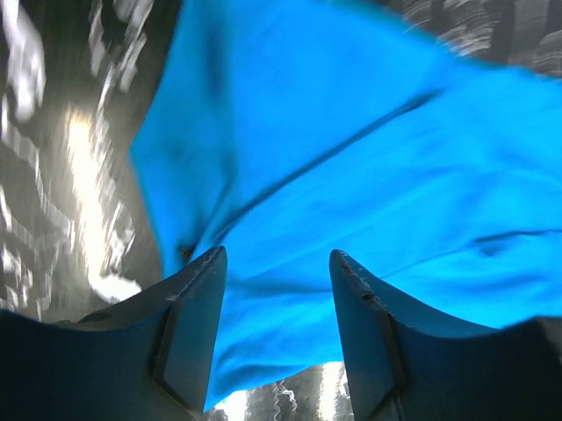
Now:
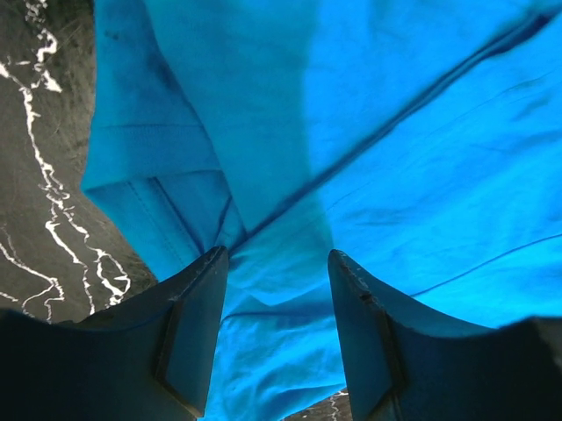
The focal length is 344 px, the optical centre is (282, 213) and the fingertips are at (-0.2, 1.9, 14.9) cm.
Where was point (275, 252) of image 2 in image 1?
[251, 231]
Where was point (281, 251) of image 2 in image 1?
[255, 231]
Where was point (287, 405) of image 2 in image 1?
[242, 380]
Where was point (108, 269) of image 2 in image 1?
[121, 221]
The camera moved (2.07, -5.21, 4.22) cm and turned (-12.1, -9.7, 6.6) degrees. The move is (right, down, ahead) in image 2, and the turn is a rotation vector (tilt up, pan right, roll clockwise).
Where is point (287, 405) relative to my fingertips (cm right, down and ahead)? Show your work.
In image 1: (242, 380)
Lens distortion: small
Corrected for the turn = (242, 380) rotated by (12.1, 9.7, -6.6) degrees = (315, 297)
Parallax in y = 297 - 405 = -108 px
Pixels from centre = 297 - 213 = 84 px
Depth = (focal length * move down - pixels from centre * move ahead) / parallax = (344 * (-5.21) - 84 * 4.22) / (-108) = (-1792.24 - 354.48) / (-108) = -2146.72 / (-108) = 19.9 cm
Right of the camera: about 0.3 cm
Down from the camera: about 11.3 cm
From the fingertips = (right, down, depth) - fingertips = (0.3, 11.3, 19.9) - (-0.2, 1.9, 14.9) = (0.5, 9.4, 5.0) cm
Between the fingers? no
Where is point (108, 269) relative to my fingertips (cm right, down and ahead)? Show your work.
In image 1: (121, 221)
Lens distortion: small
Corrected for the turn = (121, 221) rotated by (12.1, 9.7, -6.6) degrees = (184, 164)
Parallax in y = 164 - 269 = -105 px
Pixels from centre = 164 - 213 = -49 px
Depth = (focal length * move down - pixels from centre * move ahead) / parallax = (344 * (-5.21) - (-49) * 4.22) / (-105) = (-1792.24 - (-206.78)) / (-105) = -1585.46 / (-105) = 15.1 cm
Right of the camera = (x - centre x) * depth / focal length = (108 - 282) * 15.1 / 344 = -7.6 cm
Down from the camera = (y - centre y) * depth / focal length = (269 - 213) * 15.1 / 344 = 2.5 cm
From the fingertips = (right, down, depth) - fingertips = (-7.6, 2.5, 15.1) - (-0.2, 1.9, 14.9) = (-7.4, 0.6, 0.2) cm
Between the fingers? no
